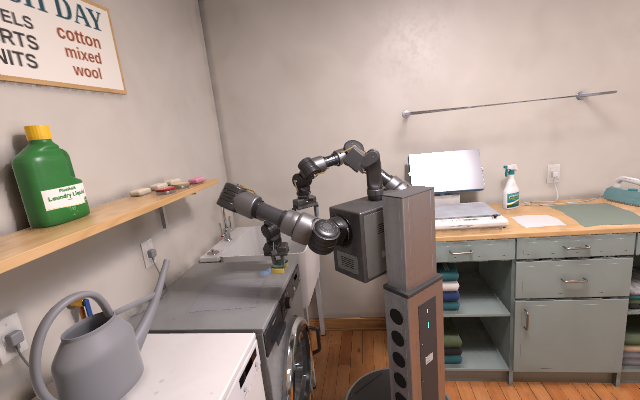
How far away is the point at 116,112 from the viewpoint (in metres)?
1.356

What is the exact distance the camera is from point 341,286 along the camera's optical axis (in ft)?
7.983

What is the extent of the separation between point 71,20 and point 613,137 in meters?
2.743

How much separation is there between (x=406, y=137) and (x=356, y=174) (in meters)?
0.398

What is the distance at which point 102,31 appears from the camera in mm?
1293

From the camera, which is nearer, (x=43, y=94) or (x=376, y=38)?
(x=43, y=94)

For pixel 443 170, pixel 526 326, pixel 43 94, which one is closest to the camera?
pixel 43 94

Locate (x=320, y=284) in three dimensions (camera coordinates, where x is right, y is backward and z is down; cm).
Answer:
(0.4, -245.2, 62.2)

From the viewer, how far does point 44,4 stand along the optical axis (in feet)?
3.482

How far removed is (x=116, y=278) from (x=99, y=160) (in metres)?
0.457

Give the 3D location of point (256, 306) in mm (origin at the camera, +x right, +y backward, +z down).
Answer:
(-246, -1289, 412)

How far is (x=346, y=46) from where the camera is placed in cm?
206.0

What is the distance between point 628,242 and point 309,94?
6.085ft

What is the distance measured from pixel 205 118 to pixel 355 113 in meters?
0.953

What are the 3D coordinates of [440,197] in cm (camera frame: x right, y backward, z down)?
(73.4, -203.0, -1.5)

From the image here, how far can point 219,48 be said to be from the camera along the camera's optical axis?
2.164 metres

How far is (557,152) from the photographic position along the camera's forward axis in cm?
203.8

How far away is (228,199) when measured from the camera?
1228 mm

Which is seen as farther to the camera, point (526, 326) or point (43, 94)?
point (526, 326)

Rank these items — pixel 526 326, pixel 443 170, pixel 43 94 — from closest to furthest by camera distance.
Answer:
pixel 43 94, pixel 526 326, pixel 443 170

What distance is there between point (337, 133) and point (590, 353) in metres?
1.835

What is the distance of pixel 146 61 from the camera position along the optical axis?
5.143ft

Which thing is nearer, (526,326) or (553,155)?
(526,326)
